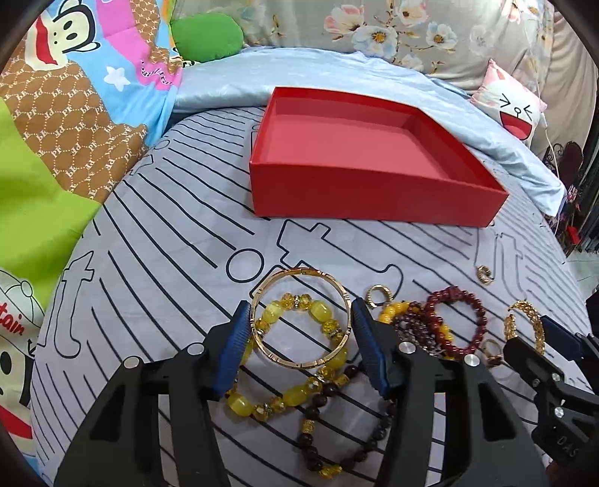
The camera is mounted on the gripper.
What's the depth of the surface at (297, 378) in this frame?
Approximately 11.0cm.
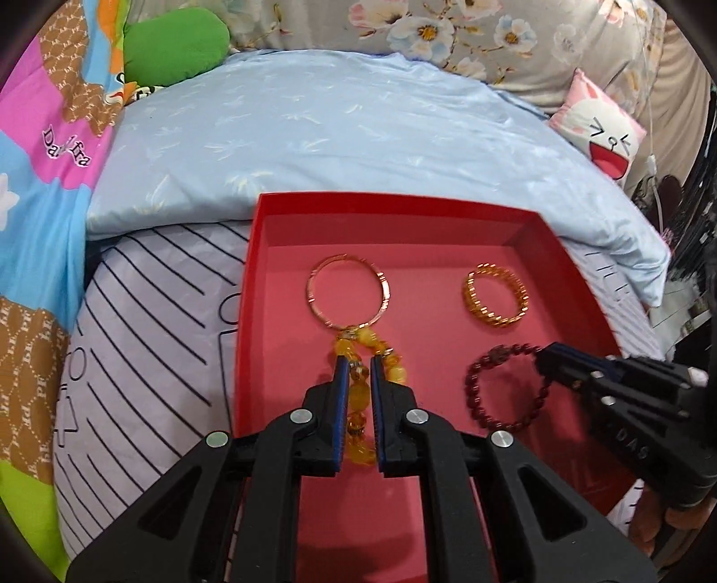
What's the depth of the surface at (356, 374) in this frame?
Approximately 13.7cm.
